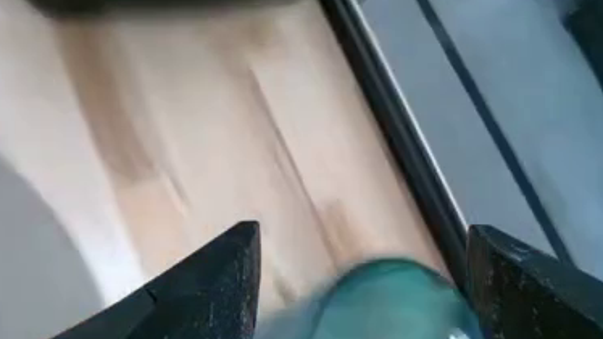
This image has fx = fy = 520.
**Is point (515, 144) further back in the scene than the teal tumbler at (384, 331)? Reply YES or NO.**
YES

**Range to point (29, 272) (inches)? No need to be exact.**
approximately 11 in

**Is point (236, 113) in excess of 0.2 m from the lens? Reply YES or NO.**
YES

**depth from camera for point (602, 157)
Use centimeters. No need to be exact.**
approximately 226 cm

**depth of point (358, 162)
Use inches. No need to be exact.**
approximately 17 in

